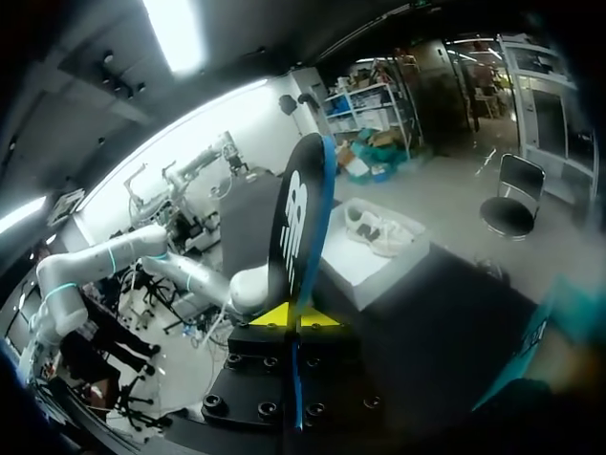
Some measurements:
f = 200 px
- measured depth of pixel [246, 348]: 0.07 metres.
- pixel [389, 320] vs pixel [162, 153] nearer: Pixel [389, 320].
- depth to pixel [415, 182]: 2.44 metres.
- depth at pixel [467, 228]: 1.40 metres.
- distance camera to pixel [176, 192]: 1.27 metres.
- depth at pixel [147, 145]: 3.16 metres.
